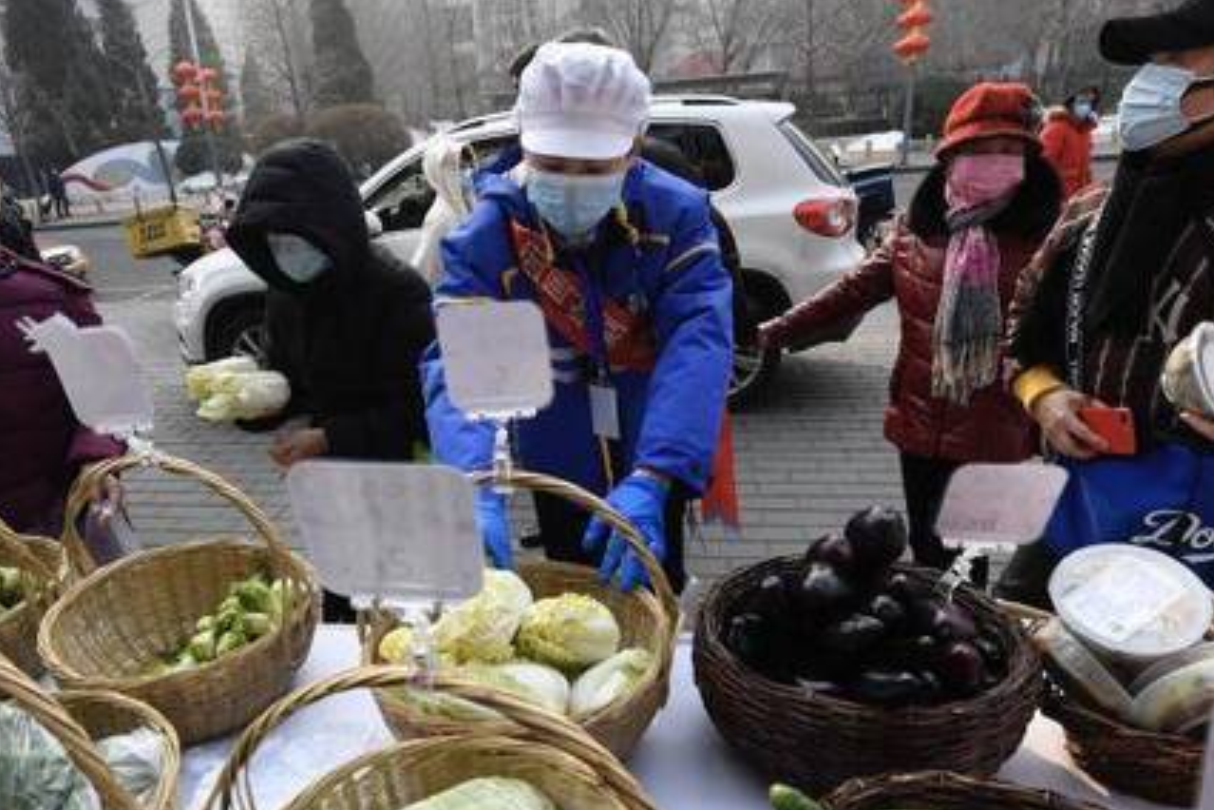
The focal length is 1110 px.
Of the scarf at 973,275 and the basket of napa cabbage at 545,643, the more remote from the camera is the scarf.
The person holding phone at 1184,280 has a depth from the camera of 5 ft.
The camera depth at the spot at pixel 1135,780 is 4 ft.
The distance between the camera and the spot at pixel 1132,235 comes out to 5 ft.
